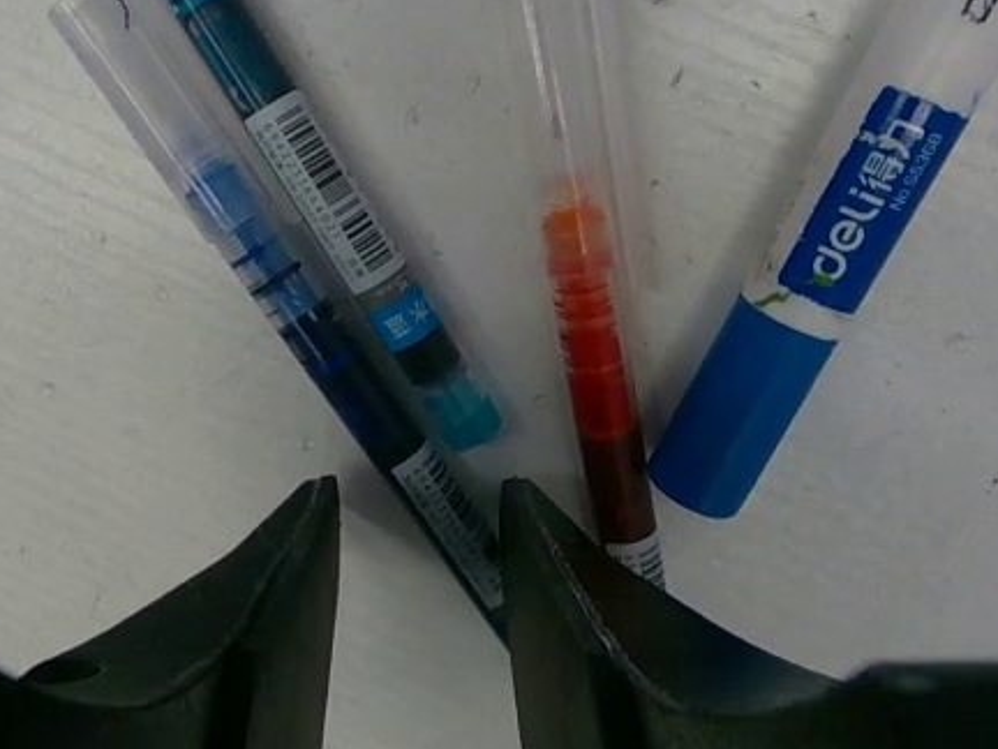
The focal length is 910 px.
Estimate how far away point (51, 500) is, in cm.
16.2
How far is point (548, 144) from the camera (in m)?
0.131
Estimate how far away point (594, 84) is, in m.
0.127
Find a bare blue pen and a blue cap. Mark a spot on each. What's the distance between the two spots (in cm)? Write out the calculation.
Bare blue pen: pixel (112, 21), depth ≈ 13.4 cm
Blue cap: pixel (747, 391), depth ≈ 13.1 cm
Offset across the image ≈ 10.7 cm
Depth offset = 13.4 − 13.1 = 0.3 cm
Straight-line distance = √(offset across the image² + depth offset²) = √(10.7² + 0.3²) = 10.7 cm
